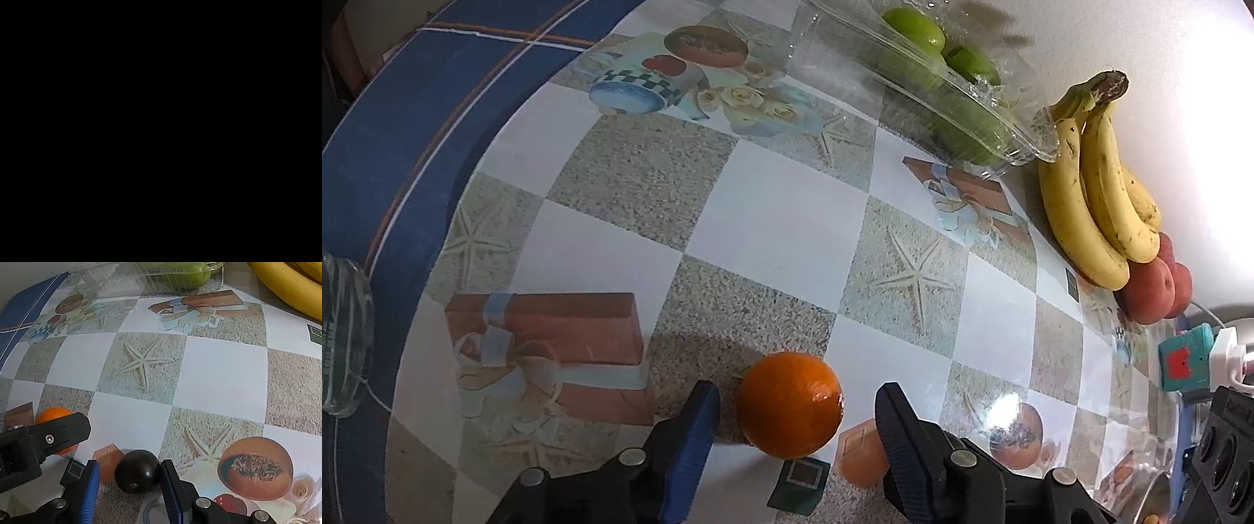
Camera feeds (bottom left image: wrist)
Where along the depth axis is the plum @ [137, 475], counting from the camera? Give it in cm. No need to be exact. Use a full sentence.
Looking through the camera, the plum @ [137, 475] is about 11 centimetres away.
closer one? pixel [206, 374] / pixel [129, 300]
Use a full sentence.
Looking at pixel [206, 374] and pixel [129, 300], the camera sits closer to pixel [206, 374].
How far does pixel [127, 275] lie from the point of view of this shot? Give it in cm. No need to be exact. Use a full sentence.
In this image, the depth of pixel [127, 275] is roughly 20 centimetres.
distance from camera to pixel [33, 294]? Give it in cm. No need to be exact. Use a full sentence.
Along the camera's viewing axis, pixel [33, 294] is 33 centimetres out.
